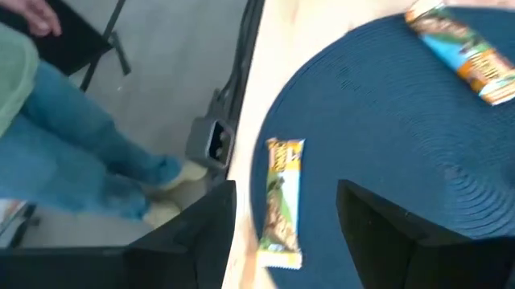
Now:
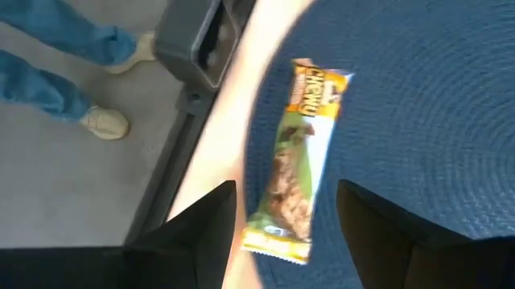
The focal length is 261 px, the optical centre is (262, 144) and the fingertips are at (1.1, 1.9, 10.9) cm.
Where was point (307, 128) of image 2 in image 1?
[281, 179]
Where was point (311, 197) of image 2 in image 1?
[293, 221]
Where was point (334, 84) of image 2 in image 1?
[293, 149]
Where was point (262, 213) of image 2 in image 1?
[265, 237]
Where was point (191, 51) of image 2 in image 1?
[205, 152]
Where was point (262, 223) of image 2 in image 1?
[266, 244]
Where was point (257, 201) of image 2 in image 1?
[261, 230]
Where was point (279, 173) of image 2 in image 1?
[270, 210]
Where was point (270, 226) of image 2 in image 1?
[271, 245]
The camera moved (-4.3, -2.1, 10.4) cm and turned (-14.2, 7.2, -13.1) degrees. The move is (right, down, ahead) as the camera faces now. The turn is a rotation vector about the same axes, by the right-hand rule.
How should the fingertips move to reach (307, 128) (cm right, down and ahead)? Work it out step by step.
Match in image 1: (281, 179)
Lens distortion: small
Corrected for the turn = (281, 179) rotated by (14.2, -7.2, 13.1) degrees = (247, 114)
Shift in x = 247 - 307 = -60 px
Pixels from centre = 247 - 262 = -15 px
Depth = (focal length · move right - pixels from centre · move ahead) / shift = (261 · (-4.3) - (-15) · 10.4) / (-60) = (-1122.3 - (-156)) / (-60) = -966.3 / (-60) = 16.1 cm
Right of the camera = (x - centre x) · depth / focal length = (307 - 262) · 16.1 / 261 = 2.8 cm
Down from the camera = (y - centre y) · depth / focal length = (128 - 144) · 16.1 / 261 = -1.0 cm
From the fingertips = (right, down, depth) - fingertips = (2.8, -1.0, 16.1) - (1.1, 1.9, 10.9) = (1.7, -2.9, 5.2) cm
Would closing now pinch that exact spot? no
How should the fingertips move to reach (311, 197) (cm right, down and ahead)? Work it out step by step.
Match in image 1: (293, 221)
Lens distortion: small
Corrected for the turn = (293, 221) rotated by (14.2, -7.2, 13.1) degrees = (249, 156)
Shift in x = 249 - 311 = -62 px
Pixels from centre = 249 - 262 = -13 px
Depth = (focal length · move right - pixels from centre · move ahead) / shift = (261 · (-4.3) - (-13) · 10.4) / (-62) = (-1122.3 - (-135.2)) / (-62) = -987.1 / (-62) = 15.9 cm
Right of the camera = (x - centre x) · depth / focal length = (311 - 262) · 15.9 / 261 = 3.0 cm
Down from the camera = (y - centre y) · depth / focal length = (197 - 144) · 15.9 / 261 = 3.2 cm
From the fingertips = (right, down, depth) - fingertips = (3.0, 3.2, 15.9) - (1.1, 1.9, 10.9) = (1.9, 1.3, 5.0) cm
Would closing now pinch that exact spot? no
